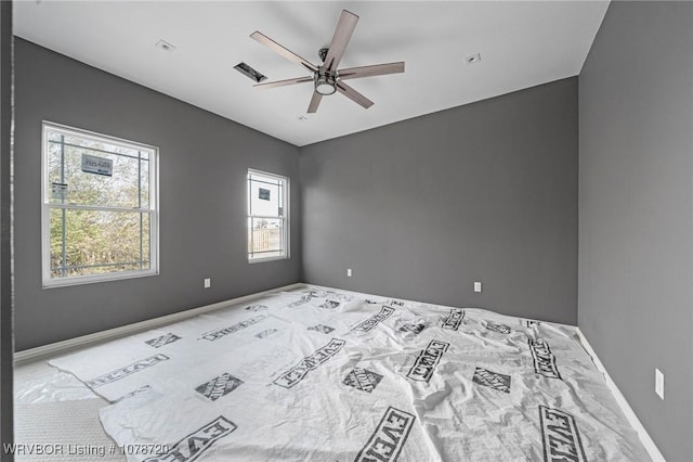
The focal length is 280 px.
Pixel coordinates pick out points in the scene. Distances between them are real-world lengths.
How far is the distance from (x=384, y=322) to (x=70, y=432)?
2.51 meters

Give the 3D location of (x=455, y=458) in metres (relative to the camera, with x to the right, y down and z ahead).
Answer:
(0.53, 1.10, 1.34)

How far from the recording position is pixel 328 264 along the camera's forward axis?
4.71m

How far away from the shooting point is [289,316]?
3363mm

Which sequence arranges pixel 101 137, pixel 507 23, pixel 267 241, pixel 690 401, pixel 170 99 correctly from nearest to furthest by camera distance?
pixel 690 401 < pixel 507 23 < pixel 101 137 < pixel 170 99 < pixel 267 241

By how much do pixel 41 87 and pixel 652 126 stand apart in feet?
14.4

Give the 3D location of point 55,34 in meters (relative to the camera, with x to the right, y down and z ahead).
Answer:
(-2.37, -1.60, 2.25)

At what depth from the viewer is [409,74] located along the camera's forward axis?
2805mm

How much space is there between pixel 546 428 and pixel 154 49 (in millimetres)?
3975

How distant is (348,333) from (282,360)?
78 centimetres

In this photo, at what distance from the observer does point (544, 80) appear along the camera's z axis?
115 inches

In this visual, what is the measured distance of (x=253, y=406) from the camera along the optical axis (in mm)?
1716

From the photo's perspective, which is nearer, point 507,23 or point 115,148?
point 507,23

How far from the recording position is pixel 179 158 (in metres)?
3.34

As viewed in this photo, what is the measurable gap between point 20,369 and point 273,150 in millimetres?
3678

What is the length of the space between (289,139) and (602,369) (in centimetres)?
470

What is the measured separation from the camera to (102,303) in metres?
2.72

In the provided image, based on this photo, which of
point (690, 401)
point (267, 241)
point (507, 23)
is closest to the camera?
point (690, 401)

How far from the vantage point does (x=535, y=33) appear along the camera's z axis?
2240 millimetres

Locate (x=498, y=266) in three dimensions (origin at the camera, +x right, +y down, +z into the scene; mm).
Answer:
(1798, 416, 3260)

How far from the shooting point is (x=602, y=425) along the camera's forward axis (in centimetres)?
153

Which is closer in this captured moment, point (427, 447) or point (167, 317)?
point (427, 447)

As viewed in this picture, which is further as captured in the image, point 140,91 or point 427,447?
point 140,91
